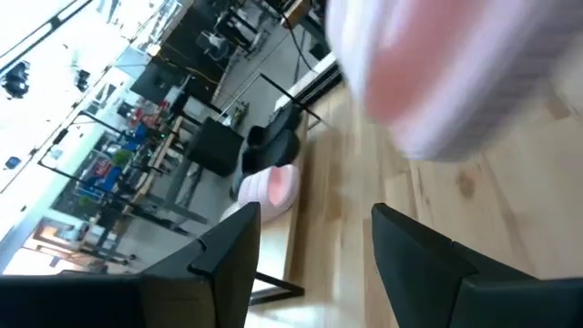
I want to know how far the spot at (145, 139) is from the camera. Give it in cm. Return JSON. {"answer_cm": 398.4}
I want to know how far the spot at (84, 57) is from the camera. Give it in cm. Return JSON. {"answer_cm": 386.1}
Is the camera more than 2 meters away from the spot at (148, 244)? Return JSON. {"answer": true}
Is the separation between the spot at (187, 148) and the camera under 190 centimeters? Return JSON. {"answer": false}
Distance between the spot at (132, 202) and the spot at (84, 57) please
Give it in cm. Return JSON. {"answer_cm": 207.7}
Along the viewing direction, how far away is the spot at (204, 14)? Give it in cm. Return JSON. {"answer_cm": 526.1}
